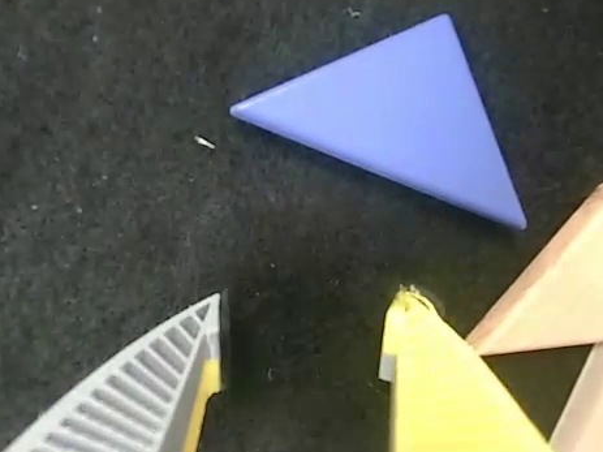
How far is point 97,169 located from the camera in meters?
0.120

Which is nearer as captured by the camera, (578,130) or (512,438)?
(512,438)

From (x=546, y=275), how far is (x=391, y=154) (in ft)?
0.143

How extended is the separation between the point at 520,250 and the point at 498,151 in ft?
0.080

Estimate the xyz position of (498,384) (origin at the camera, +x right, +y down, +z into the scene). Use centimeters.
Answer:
(3.2, 2.6, 10.0)

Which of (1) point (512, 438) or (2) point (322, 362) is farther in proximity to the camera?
(2) point (322, 362)

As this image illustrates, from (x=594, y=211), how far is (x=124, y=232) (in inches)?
3.95

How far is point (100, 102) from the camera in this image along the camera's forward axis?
11.9 centimetres

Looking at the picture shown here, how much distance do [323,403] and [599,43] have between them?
9.8 centimetres

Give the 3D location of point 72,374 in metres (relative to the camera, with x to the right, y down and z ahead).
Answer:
(-0.049, 0.032, 0.124)

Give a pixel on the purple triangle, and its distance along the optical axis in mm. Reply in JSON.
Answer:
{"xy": [400, 120], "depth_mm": 119}

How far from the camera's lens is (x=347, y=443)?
13.5cm

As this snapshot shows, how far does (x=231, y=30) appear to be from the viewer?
12.1 centimetres

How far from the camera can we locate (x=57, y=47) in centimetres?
11.6

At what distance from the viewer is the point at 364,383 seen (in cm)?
13.4

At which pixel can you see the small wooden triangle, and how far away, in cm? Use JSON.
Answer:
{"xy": [563, 291], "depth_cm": 13.2}

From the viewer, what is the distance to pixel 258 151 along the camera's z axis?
0.124 metres

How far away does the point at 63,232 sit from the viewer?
121 mm
